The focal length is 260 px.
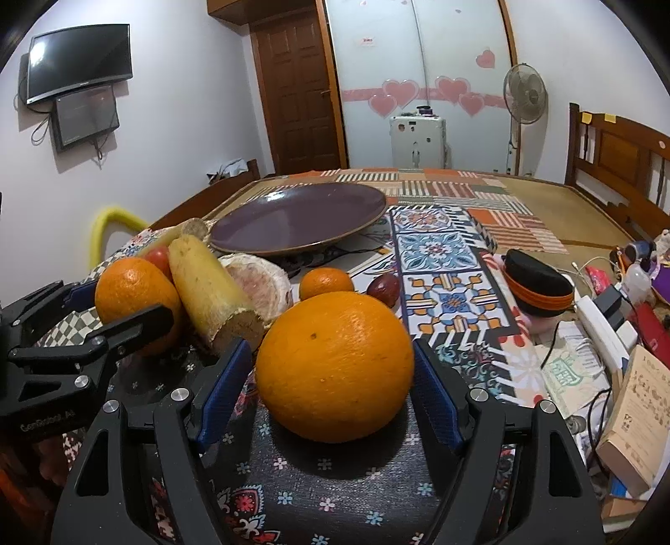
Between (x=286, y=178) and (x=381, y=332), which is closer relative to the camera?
(x=381, y=332)

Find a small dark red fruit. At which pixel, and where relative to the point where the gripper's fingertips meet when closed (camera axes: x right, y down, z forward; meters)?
[383, 289], offset (0.034, -0.030, 0.029)

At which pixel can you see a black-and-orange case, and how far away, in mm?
[535,285], 277 mm

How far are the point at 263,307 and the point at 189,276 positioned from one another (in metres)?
0.050

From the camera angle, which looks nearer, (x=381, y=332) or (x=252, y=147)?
(x=381, y=332)

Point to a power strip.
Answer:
(599,327)

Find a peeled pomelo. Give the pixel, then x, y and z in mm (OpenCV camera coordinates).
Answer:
(260, 281), at (-45, 2, 169)

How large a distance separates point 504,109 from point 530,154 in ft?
1.401

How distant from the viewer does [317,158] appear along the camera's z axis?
2608 mm

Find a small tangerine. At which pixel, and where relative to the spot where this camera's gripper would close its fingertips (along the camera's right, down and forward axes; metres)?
(327, 283), offset (-0.001, -0.034, 0.024)

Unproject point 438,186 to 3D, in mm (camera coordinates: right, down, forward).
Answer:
(448, -370, 931)

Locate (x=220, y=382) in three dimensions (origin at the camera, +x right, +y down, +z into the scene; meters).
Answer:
(-0.036, 0.034, 0.076)

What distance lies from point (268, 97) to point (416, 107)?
5.298ft

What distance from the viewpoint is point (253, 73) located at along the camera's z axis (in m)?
2.105

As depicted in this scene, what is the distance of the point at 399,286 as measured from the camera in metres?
0.163

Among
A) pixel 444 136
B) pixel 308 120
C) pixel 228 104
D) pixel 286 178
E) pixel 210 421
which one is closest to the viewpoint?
pixel 210 421

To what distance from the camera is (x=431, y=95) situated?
1517mm

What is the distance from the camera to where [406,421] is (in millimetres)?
100

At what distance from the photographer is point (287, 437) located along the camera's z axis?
0.327 feet

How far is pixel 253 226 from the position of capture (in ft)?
0.958

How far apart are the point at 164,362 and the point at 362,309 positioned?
0.448ft

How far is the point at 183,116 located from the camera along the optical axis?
142.2cm
